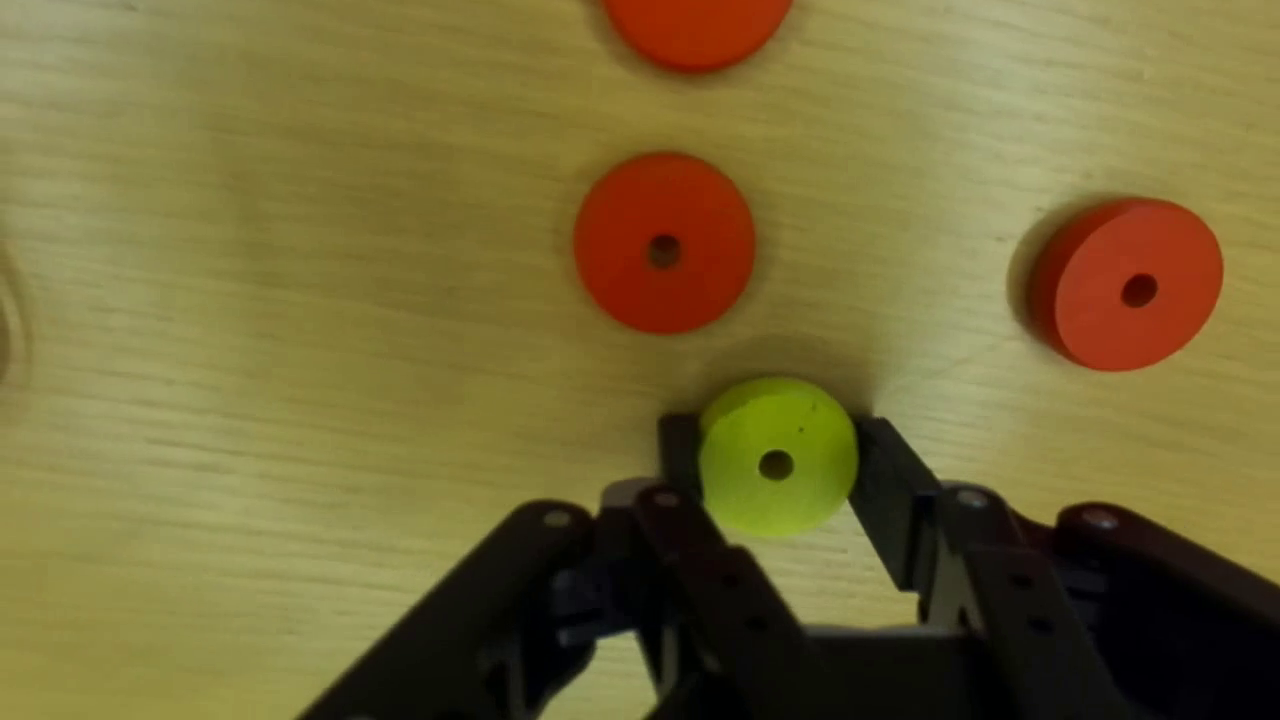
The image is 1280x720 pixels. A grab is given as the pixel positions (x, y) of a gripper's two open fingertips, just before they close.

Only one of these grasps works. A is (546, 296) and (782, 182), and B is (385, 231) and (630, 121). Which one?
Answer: A

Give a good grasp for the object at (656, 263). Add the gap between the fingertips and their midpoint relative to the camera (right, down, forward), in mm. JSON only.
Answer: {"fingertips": [[531, 288], [797, 197]], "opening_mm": 59, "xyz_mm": [3, -25, 153]}

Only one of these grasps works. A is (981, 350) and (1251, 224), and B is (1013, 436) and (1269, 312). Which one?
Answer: A

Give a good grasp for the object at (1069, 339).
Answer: [[1046, 400], [1193, 150]]

